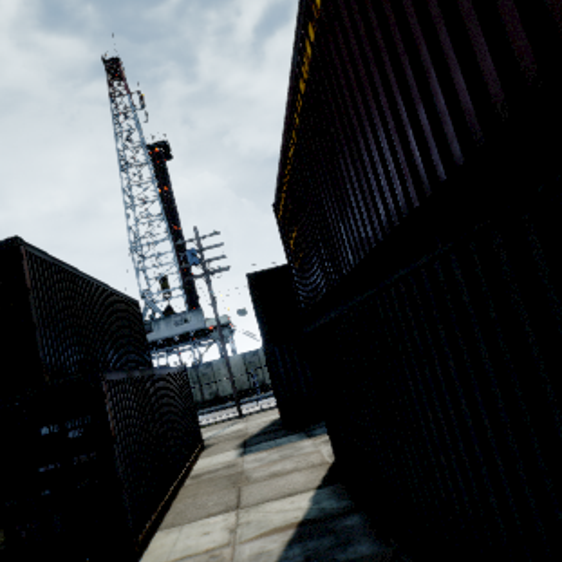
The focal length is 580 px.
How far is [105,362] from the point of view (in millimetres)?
15882

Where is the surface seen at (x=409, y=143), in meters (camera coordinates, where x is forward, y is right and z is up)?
(4.03, 0.89, 0.96)

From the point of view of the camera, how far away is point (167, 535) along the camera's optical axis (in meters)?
10.1

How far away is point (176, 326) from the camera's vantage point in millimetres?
48816

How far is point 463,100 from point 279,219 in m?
10.7

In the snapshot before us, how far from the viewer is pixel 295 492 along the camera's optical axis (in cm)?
1095

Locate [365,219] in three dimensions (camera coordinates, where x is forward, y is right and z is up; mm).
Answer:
(5666, 820, 607)

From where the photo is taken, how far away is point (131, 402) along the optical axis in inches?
443

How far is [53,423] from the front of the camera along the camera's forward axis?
9183mm

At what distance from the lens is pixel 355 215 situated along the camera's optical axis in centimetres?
616

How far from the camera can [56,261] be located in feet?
44.1

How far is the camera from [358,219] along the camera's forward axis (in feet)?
19.5

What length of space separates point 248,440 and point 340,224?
48.0 feet

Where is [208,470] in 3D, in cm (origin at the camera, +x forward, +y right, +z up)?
(1583, -199, -512)
